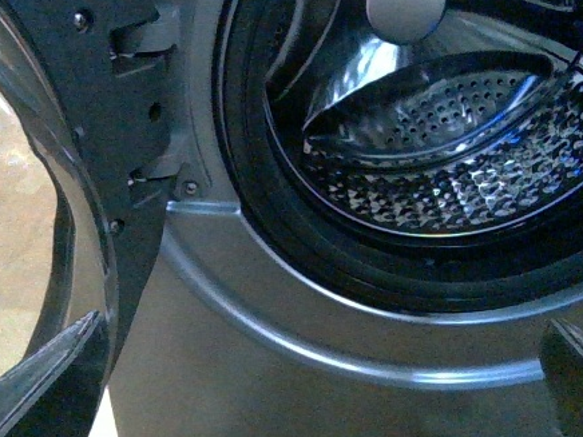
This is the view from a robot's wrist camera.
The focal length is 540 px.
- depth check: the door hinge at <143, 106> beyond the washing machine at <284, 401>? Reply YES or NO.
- NO.
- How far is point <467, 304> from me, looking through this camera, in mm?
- Looks like 473 mm.
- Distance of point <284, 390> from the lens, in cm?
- It's 51.7 cm away.
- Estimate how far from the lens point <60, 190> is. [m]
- 0.208 m, roughly.
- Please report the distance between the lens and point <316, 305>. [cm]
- Roughly 46.4 cm from the viewpoint.
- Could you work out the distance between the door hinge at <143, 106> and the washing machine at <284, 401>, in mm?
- Roughly 334 mm.
